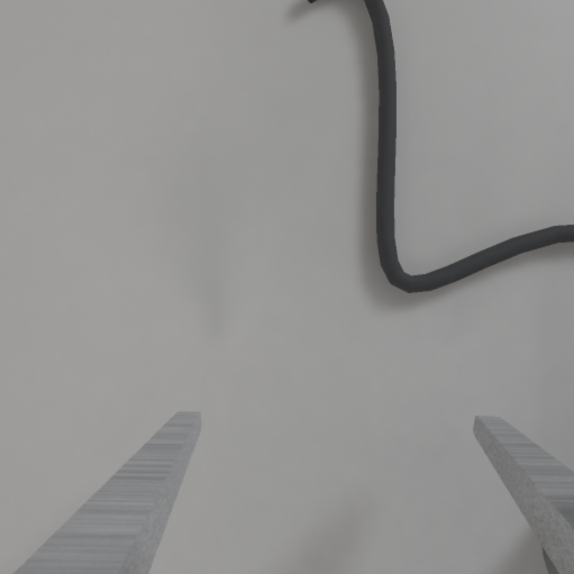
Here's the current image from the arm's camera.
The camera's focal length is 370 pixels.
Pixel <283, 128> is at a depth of 12.8 cm.
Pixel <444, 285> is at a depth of 11.8 cm.
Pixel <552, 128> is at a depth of 12.5 cm.
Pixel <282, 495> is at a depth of 11.6 cm.
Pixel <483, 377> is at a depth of 11.8 cm.
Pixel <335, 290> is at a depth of 12.2 cm.
